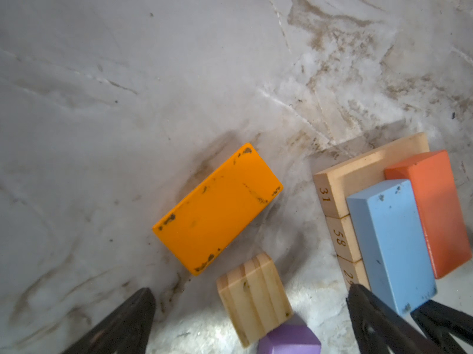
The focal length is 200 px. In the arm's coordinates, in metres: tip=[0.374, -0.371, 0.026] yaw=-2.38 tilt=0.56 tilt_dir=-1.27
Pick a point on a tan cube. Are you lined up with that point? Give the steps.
Tan cube: at (249, 288)
Going straight down, the gripper lands at: (249, 298)
Gap right in the picture: about 0.000 m
Gap up in the picture: about 0.004 m
Picture right, in the arm's axes = (cos(yaw), sin(yaw)) = (cos(-2.38), sin(-2.38)) = (-0.724, -0.690)
Picture up, in the arm's axes = (-sin(yaw), cos(yaw)) = (0.690, -0.724)
Move = gap right * picture right + gap up * picture up = 0.000 * (-0.724, -0.690) + 0.004 * (0.690, -0.724) = (0.003, -0.003) m
New position = tip + move = (0.374, -0.371) + (0.003, -0.003) = (0.377, -0.374) m
Length of the move = sqrt(0.003^2 + (-0.003)^2) = 0.004 m
Lined up (within 0.02 m)? 0.004 < 0.02, so yes
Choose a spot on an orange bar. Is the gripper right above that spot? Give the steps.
Orange bar: at (198, 229)
Going straight down, the gripper lands at: (249, 298)
Gap right in the picture: about -0.024 m
Gap up in the picture: about 0.033 m
Picture right, in the arm's axes = (cos(yaw), sin(yaw)) = (cos(-2.38), sin(-2.38)) = (-0.724, -0.690)
Picture up, in the arm's axes = (-sin(yaw), cos(yaw)) = (0.690, -0.724)
Move = gap right * picture right + gap up * picture up = -0.024 * (-0.724, -0.690) + 0.033 * (0.690, -0.724) = (0.040, -0.007) m
New position = tip + move = (0.374, -0.371) + (0.040, -0.007) = (0.414, -0.378) m
Length of the move = sqrt(0.040^2 + (-0.007)^2) = 0.041 m
Lined up (within 0.02 m)? 0.041 >= 0.02, so no
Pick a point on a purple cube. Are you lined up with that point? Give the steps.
Purple cube: at (291, 339)
Going straight down, the gripper lands at: (249, 298)
Gap right in the picture: about 0.023 m
Gap up in the picture: about -0.024 m
Picture right, in the arm's axes = (cos(yaw), sin(yaw)) = (cos(-2.38), sin(-2.38)) = (-0.724, -0.690)
Picture up, in the arm's axes = (-sin(yaw), cos(yaw)) = (0.690, -0.724)
Move = gap right * picture right + gap up * picture up = 0.023 * (-0.724, -0.690) + (-0.024) * (0.690, -0.724) = (-0.033, 0.002) m
New position = tip + move = (0.374, -0.371) + (-0.033, 0.002) = (0.341, -0.369) m
Length of the move = sqrt((-0.033)^2 + 0.002^2) = 0.033 m
Lined up (within 0.02 m)? 0.033 >= 0.02, so no
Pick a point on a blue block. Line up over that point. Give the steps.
Blue block: at (383, 210)
Going straight down, the gripper lands at: (249, 298)
Gap right in the picture: about 0.064 m
Gap up in the picture: about 0.038 m
Picture right, in the arm's axes = (cos(yaw), sin(yaw)) = (cos(-2.38), sin(-2.38)) = (-0.724, -0.690)
Picture up, in the arm's axes = (-sin(yaw), cos(yaw)) = (0.690, -0.724)
Move = gap right * picture right + gap up * picture up = 0.064 * (-0.724, -0.690) + 0.038 * (0.690, -0.724) = (-0.020, -0.072) m
New position = tip + move = (0.374, -0.371) + (-0.020, -0.072) = (0.354, -0.443) m
Length of the move = sqrt((-0.020)^2 + (-0.072)^2) = 0.075 m
Already lined up (within 0.02 m)? 0.075 >= 0.02, so no
